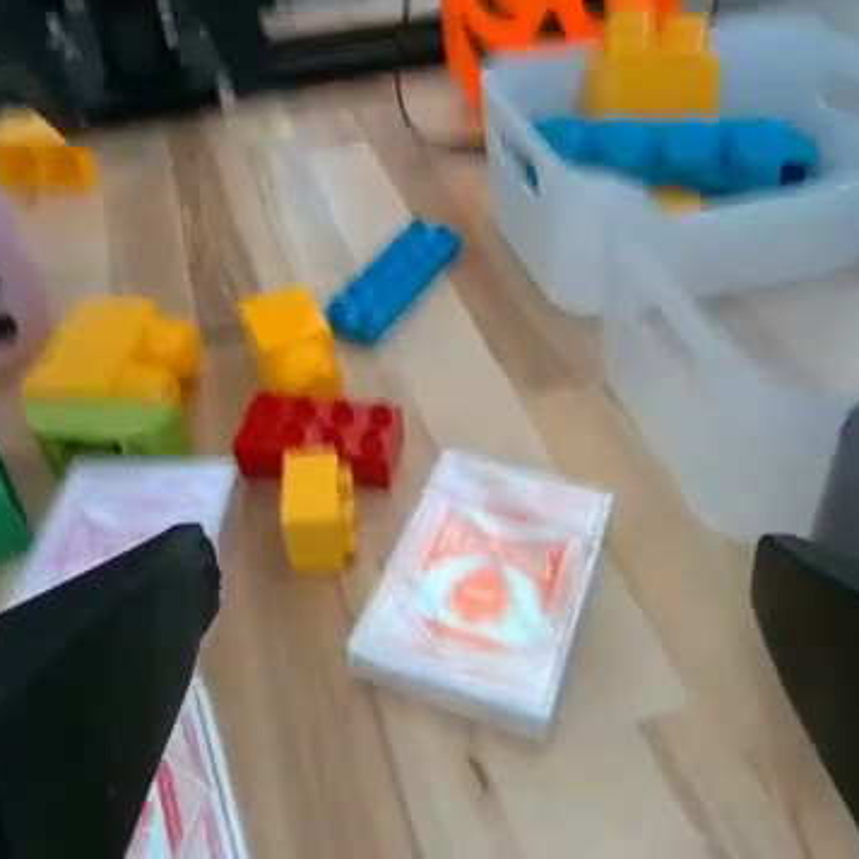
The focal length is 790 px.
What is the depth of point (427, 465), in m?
0.324
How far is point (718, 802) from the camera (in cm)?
22.8
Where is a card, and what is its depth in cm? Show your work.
Position in the image: (472, 614)
Edges: (391, 560), (577, 617)
Apparent size = √((577 - 391)² + (617 - 560)²) = 195 px
Real size ≈ 6.4 cm
Distance = focal length · real size / apparent size = 790 · 6.4 / 195 = 25.9 cm
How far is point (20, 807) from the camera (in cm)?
6.5
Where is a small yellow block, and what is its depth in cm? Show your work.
Position in the image: (318, 513)
Edges: (317, 448), (317, 571)
Apparent size = 571 - 448 = 123 px
Real size ≈ 4.4 cm
Distance = focal length · real size / apparent size = 790 · 4.4 / 123 = 28.3 cm
